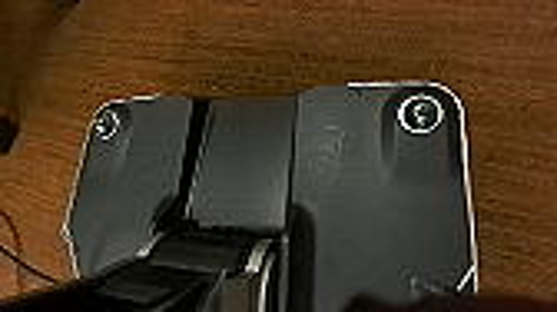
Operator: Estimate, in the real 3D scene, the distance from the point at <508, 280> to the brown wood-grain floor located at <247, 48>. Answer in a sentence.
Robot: Measured in 3D, the distance from the point at <508, 280> to the brown wood-grain floor located at <247, 48> is 769 millimeters.
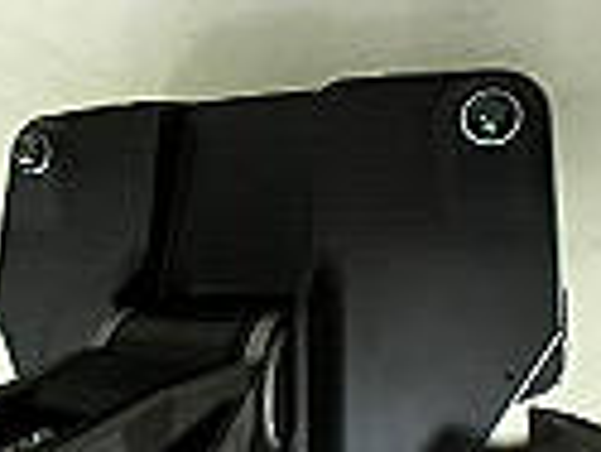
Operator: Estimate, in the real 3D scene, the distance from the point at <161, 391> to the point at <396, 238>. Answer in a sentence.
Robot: Measured in 3D, the distance from the point at <161, 391> to the point at <396, 238> is 239 millimeters.
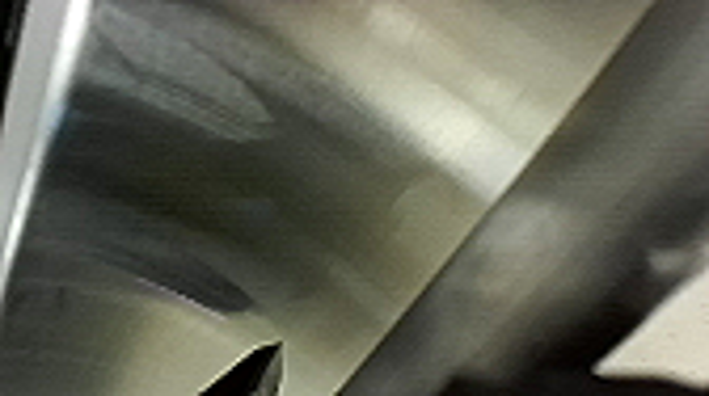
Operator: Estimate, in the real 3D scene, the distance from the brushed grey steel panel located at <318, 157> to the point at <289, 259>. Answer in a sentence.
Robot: Measured in 3D, the distance from the brushed grey steel panel located at <318, 157> to the point at <289, 259> is 34 millimeters.
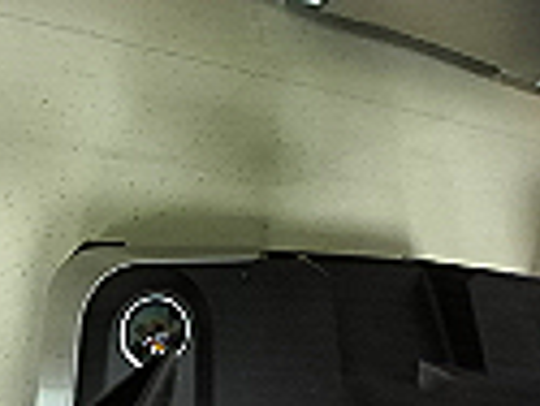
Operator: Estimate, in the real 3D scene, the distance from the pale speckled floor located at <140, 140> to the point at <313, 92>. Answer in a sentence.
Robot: Measured in 3D, the distance from the pale speckled floor located at <140, 140> to the point at <313, 92> is 364 millimeters.
